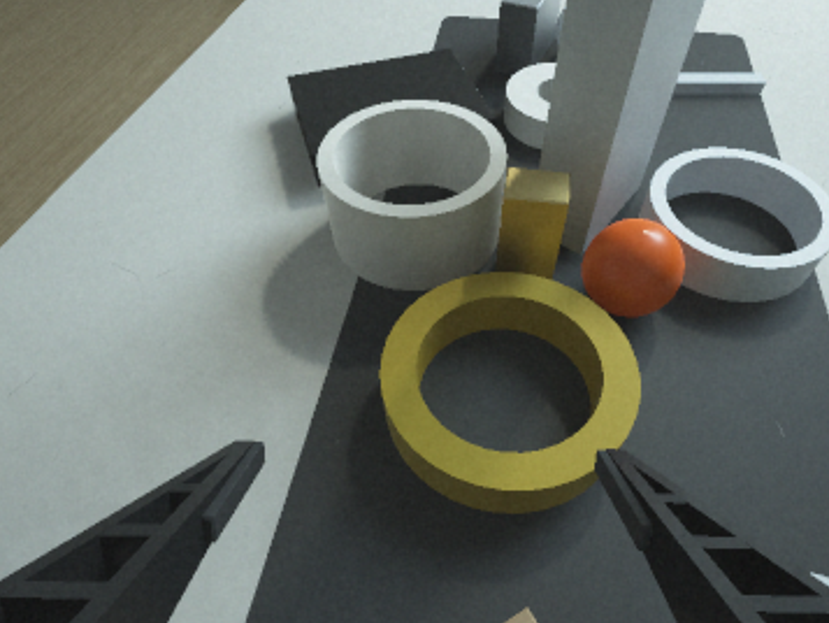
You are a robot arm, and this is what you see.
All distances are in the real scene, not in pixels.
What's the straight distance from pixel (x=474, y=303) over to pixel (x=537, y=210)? 48 mm.
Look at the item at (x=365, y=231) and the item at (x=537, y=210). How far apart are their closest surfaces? 4 mm.
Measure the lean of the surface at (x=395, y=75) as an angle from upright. 90 degrees.
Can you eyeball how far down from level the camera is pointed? 51 degrees.
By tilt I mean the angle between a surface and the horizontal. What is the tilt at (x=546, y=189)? 2 degrees.
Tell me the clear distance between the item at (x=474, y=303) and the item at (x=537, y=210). 11 mm.
